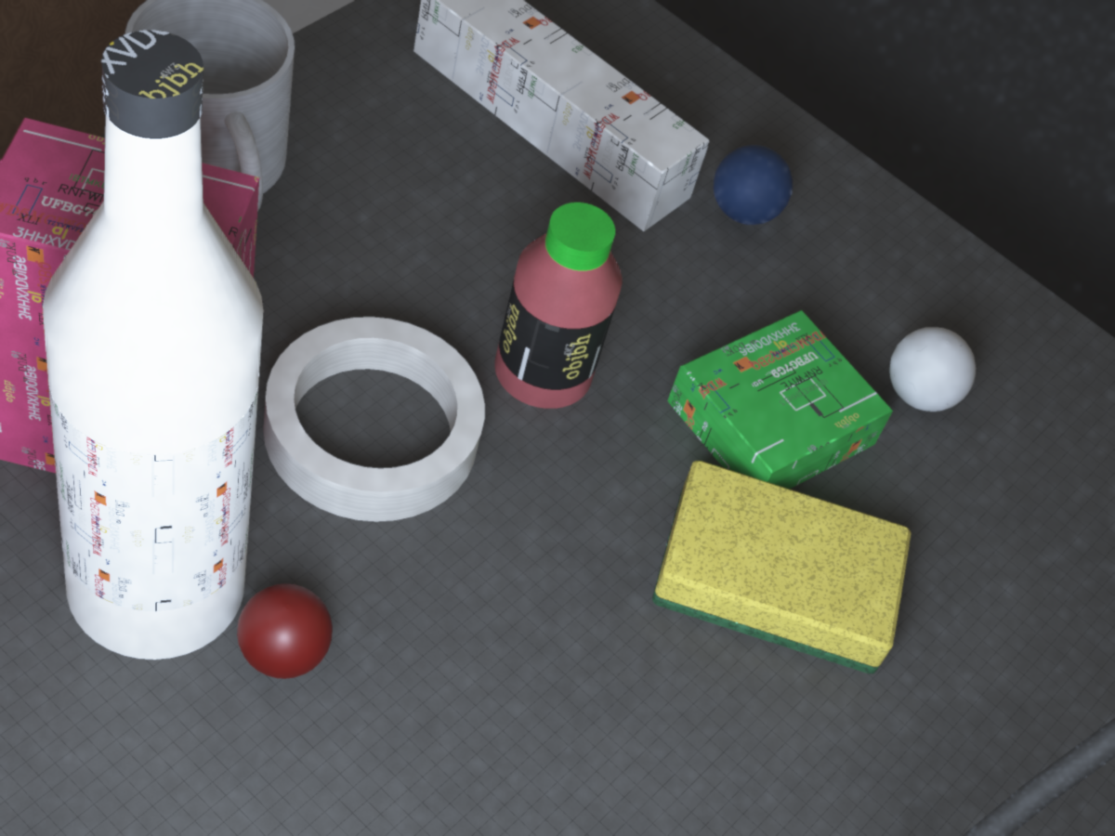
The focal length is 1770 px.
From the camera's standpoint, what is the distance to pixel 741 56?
1.304m

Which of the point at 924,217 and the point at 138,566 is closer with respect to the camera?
the point at 138,566

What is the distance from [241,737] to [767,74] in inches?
29.05

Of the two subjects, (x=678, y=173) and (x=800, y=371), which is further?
(x=678, y=173)

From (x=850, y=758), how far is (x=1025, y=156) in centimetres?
54.4

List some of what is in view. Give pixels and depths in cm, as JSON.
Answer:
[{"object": "sponge", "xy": [784, 568], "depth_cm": 80.3}]

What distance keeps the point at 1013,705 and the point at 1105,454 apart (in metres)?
0.169

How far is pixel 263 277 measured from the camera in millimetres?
885

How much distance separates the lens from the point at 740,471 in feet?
2.795

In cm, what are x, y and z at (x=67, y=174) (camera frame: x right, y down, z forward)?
(-19.3, -9.6, 69.7)

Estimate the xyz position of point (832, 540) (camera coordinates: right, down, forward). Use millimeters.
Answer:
(127, 56, 817)

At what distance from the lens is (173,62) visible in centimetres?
53.7

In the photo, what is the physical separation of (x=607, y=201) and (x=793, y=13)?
0.364 metres

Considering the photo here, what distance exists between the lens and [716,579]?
2.601 feet

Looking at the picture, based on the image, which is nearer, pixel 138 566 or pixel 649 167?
pixel 138 566

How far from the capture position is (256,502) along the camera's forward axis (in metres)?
0.805

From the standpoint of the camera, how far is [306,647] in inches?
28.72

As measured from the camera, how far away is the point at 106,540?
68.0 centimetres
